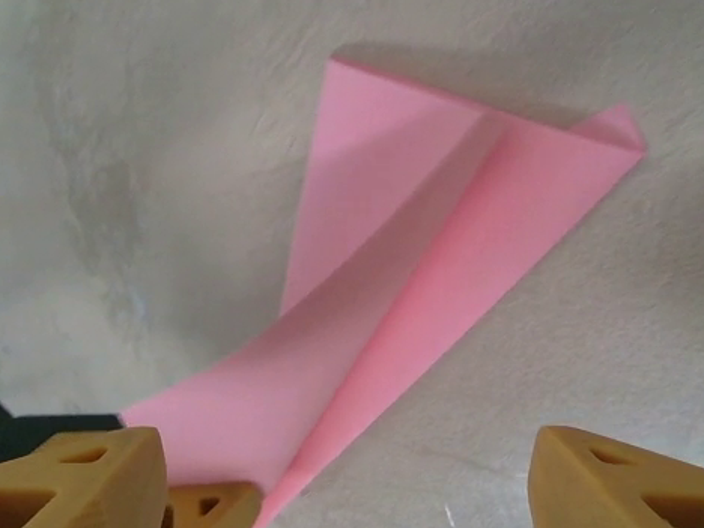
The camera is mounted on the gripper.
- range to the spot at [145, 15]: 22 cm
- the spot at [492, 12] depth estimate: 12 cm
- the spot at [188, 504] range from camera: 16 cm
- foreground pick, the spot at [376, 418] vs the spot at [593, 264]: The spot at [593, 264]
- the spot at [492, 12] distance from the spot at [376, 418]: 12 cm
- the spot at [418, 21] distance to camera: 14 cm
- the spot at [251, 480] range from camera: 17 cm
